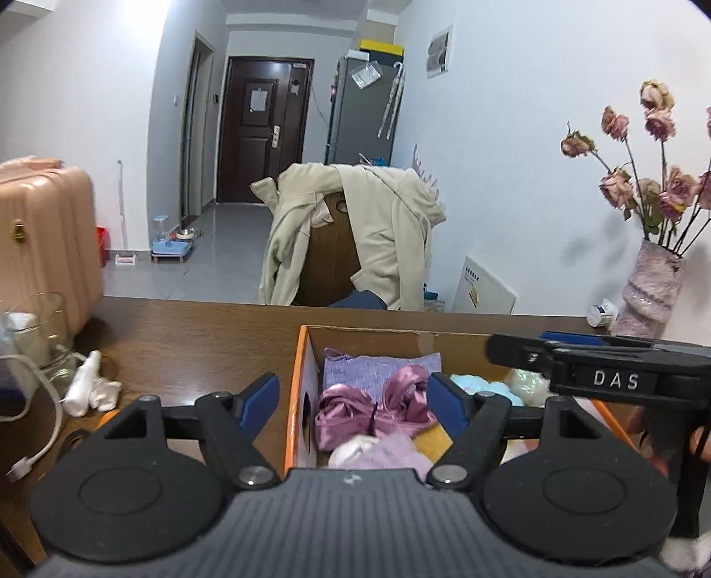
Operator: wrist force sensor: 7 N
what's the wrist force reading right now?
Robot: The wrist force sensor reads 7 N.
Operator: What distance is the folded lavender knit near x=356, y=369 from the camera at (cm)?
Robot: 35.6
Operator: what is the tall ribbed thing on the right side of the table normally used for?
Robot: holding flowers
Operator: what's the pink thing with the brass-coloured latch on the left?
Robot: a suitcase
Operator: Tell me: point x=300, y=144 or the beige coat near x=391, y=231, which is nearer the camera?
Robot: beige coat near x=391, y=231
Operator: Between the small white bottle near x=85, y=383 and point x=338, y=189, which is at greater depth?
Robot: point x=338, y=189
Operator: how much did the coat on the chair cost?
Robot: Can't tell the coat's price from a photo.
